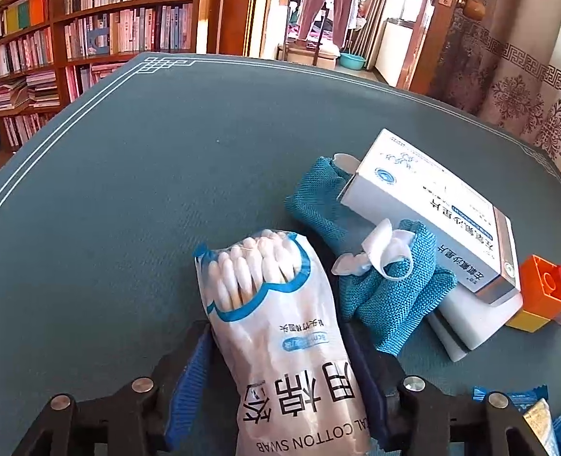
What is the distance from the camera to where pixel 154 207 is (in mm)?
176

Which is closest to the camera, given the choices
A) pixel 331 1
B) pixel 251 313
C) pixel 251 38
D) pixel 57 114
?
pixel 251 313

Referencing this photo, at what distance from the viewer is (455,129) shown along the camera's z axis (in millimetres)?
345

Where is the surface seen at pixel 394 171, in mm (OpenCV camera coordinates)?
(54, -28, 133)

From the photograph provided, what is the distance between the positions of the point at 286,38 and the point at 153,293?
126.34 inches

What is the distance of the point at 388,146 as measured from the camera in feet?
0.486

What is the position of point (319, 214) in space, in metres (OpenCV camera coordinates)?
(0.019, -0.007, 0.146)

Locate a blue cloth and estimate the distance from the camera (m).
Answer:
(376, 286), 0.101 m

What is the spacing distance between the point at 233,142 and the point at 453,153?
0.243 metres

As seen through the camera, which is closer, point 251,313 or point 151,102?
point 251,313

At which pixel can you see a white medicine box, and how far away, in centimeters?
[434, 219], 11.7 centimeters

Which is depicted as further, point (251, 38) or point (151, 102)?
point (251, 38)

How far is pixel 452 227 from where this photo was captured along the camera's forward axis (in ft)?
0.386

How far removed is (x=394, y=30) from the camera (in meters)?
3.029

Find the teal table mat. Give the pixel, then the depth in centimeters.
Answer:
(110, 199), 17.6 centimeters

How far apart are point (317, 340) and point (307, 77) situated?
1.213 ft

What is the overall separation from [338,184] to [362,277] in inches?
2.35

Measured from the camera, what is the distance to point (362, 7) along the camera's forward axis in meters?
3.207

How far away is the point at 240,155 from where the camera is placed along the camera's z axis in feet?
0.734

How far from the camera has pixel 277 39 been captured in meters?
2.567
